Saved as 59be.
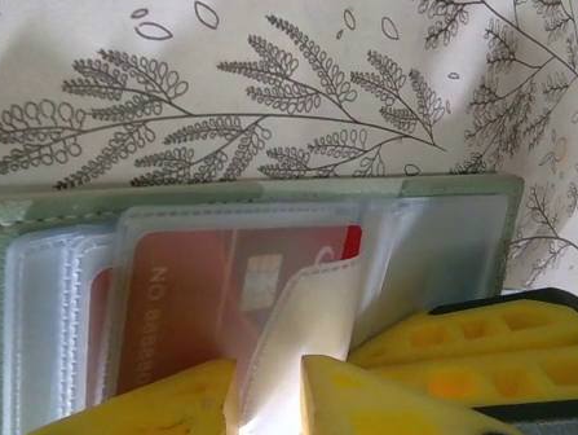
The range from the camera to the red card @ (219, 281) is 0.089 m.
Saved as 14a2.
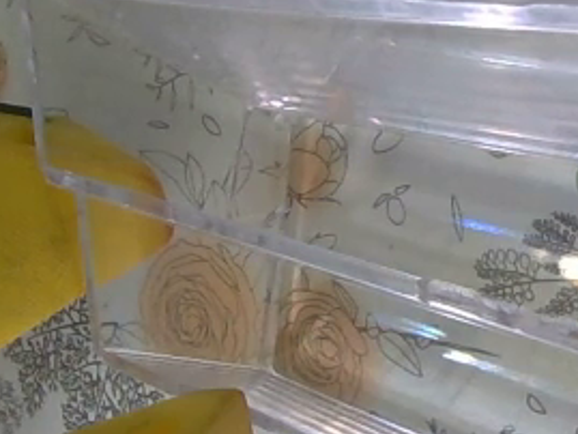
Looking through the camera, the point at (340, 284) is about 0.180 m away.
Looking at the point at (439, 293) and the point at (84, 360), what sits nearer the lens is the point at (439, 293).
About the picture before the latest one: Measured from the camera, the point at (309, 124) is 0.106 m away.
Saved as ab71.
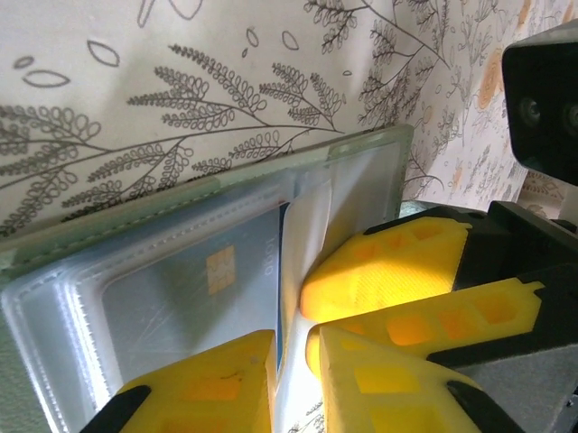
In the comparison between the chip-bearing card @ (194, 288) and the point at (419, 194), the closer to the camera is the chip-bearing card @ (194, 288).
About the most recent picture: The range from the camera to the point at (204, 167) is 0.085 m.
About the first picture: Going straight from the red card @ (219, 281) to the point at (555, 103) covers 0.143 m.
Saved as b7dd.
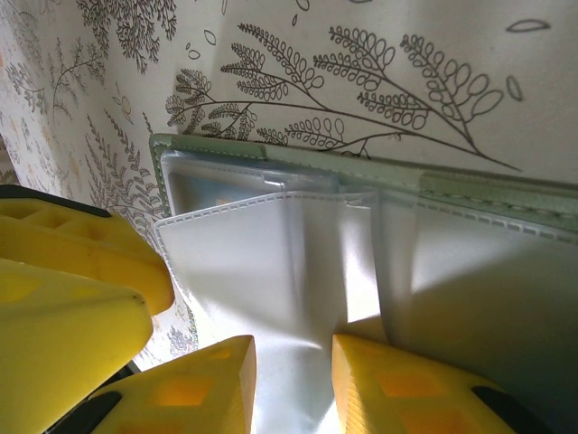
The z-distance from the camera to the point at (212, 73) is 0.100 m.
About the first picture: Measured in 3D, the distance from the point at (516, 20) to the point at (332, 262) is 0.096 m.
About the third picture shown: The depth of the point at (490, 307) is 0.092 m.
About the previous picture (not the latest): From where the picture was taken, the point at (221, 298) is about 0.087 m away.
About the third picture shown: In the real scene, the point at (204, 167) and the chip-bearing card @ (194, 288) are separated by 0.029 m, point to point.
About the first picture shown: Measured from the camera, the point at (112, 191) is 0.081 m away.
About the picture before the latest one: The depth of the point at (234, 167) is 0.092 m.
